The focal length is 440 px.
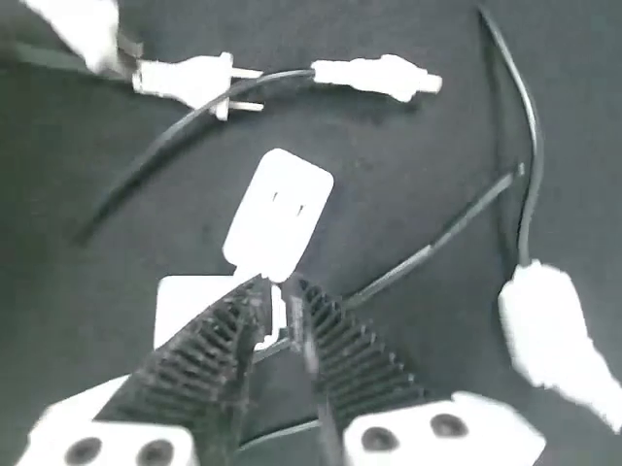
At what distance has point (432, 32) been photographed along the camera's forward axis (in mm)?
201

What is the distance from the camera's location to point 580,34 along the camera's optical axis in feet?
0.708

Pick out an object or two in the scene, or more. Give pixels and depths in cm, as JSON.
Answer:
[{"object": "outlet socket", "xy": [278, 209], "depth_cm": 18.1}]

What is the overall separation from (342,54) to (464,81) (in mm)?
60

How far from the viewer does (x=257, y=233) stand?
0.596 ft

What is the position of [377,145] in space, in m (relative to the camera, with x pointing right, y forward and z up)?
(0.034, 0.207, 0.038)

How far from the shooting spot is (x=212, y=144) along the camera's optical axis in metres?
0.192

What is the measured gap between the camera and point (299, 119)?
19.7 cm

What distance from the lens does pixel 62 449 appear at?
7.0 cm

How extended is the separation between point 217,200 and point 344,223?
0.061m

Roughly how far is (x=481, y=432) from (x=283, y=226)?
12.1 cm

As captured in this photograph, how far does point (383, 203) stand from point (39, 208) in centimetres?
15.1

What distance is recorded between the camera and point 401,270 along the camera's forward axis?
0.222 meters

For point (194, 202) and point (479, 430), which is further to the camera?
point (194, 202)

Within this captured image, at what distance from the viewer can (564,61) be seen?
21.7 cm

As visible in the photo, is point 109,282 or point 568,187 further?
point 568,187

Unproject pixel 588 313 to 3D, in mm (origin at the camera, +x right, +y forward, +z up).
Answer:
(161, 252, -49)

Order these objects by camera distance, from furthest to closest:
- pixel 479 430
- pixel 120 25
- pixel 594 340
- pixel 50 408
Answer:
pixel 594 340 → pixel 50 408 → pixel 120 25 → pixel 479 430
